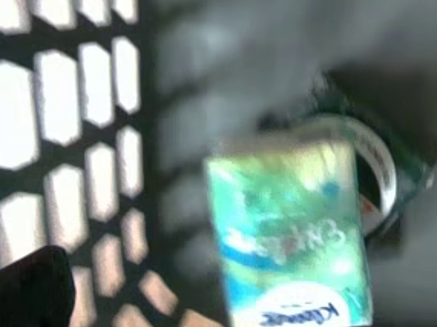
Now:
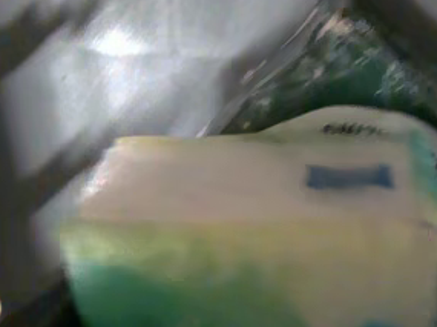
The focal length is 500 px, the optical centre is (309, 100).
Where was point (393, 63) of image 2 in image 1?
[344, 97]
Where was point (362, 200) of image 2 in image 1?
[334, 138]
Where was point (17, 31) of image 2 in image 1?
[170, 95]
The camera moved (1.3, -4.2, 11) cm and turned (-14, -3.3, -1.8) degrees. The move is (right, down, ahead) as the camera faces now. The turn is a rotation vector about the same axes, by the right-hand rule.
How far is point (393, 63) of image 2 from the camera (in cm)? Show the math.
In image 1: (344, 97)
Lens distortion: small
Without the rotation = (344, 97) rotated by (14, 3.3, 1.8) degrees = (377, -27)
Shift in y = -27 - 63 = -90 px
Pixels from centre = -27 - 100 = -127 px
Depth = (focal length * move down - pixels from centre * move ahead) / shift = (500 * (-4.2) - (-127) * 11) / (-90) = (-2100 - (-1397)) / (-90) = -703 / (-90) = 7.8 cm
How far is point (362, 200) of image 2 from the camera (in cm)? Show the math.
In image 1: (334, 138)
Lens distortion: small
Without the rotation = (334, 138) rotated by (14, 3.3, 1.8) degrees = (364, 16)
Shift in y = 16 - 200 = -184 px
Pixels from centre = 16 - 100 = -84 px
Depth = (focal length * move down - pixels from centre * move ahead) / shift = (500 * (-4.2) - (-84) * 11) / (-184) = (-2100 - (-924)) / (-184) = -1176 / (-184) = 6.4 cm
